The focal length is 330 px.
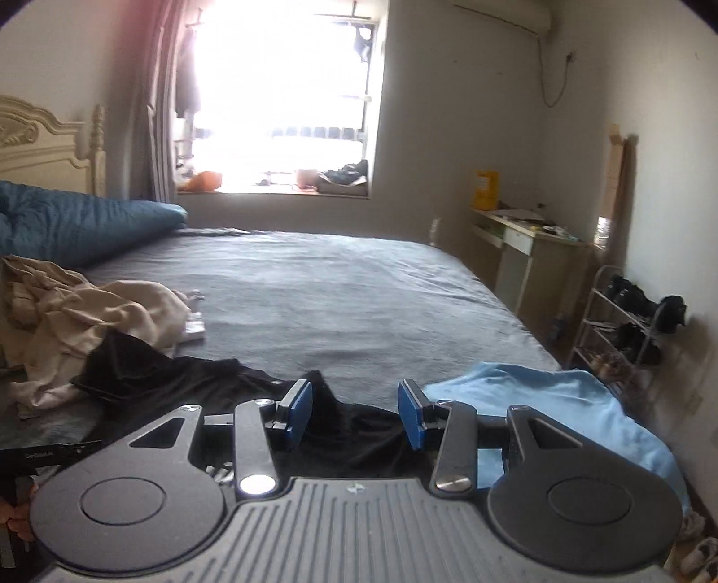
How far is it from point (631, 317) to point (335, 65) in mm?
2503

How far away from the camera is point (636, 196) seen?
1124 millimetres

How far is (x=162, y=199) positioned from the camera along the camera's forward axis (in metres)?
1.877

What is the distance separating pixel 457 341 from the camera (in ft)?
2.396

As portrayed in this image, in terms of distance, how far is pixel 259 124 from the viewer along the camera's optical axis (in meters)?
2.222

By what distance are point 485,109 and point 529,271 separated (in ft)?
3.809

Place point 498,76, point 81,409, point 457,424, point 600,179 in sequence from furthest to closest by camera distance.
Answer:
point 498,76 > point 600,179 > point 81,409 > point 457,424

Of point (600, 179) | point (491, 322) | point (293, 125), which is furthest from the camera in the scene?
point (293, 125)

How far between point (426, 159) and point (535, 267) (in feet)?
3.204

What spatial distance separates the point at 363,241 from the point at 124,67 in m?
2.056

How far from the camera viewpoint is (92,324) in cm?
54.2

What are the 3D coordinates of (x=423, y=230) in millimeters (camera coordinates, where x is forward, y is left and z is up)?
(2133, -433, 513)

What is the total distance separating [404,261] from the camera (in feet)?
4.128

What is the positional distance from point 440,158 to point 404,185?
0.978 feet

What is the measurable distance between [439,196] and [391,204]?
0.322 metres

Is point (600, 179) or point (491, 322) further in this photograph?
point (600, 179)

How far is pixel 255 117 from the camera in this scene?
2188mm

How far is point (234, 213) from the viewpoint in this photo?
2.107 meters

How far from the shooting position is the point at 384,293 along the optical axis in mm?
939

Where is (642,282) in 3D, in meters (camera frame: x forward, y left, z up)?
(1.123, -1.306, 0.121)

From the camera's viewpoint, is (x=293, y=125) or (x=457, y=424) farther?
(x=293, y=125)

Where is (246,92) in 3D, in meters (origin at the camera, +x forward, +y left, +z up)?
(2.060, 0.840, 1.639)

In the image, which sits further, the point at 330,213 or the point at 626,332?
the point at 330,213
